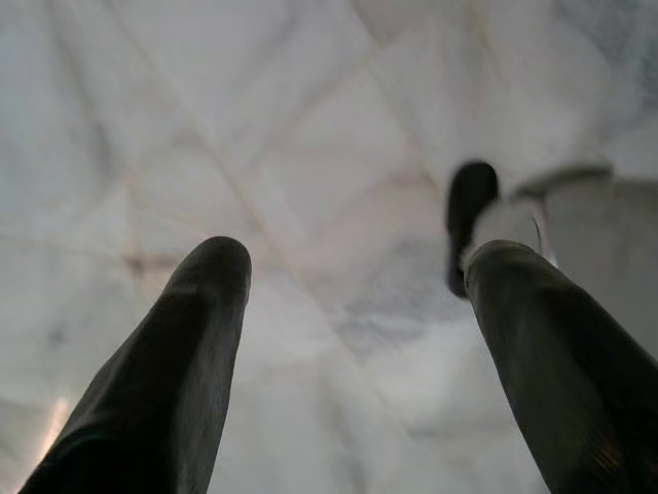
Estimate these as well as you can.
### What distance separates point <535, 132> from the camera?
I'd estimate 56 centimetres.

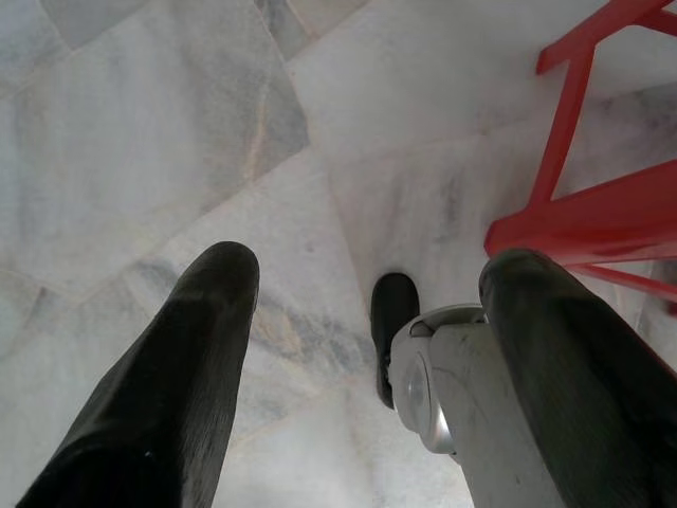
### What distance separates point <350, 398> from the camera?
I'd estimate 63 centimetres.

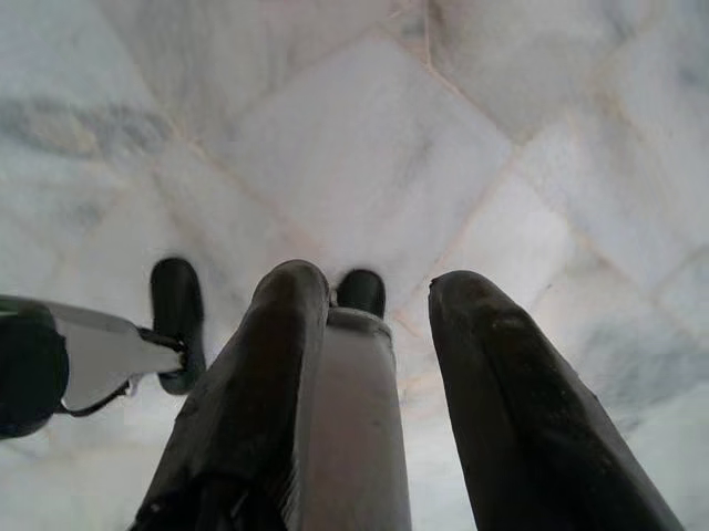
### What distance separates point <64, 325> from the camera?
I'd estimate 35 centimetres.

